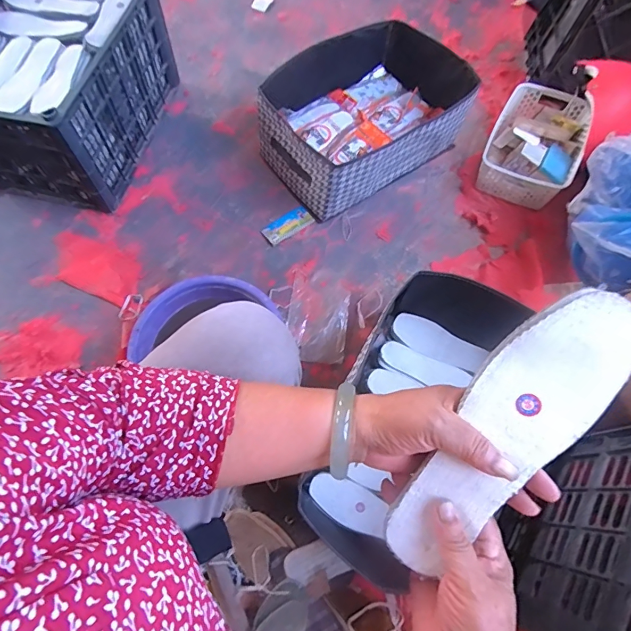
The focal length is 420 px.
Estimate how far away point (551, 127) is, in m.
0.974
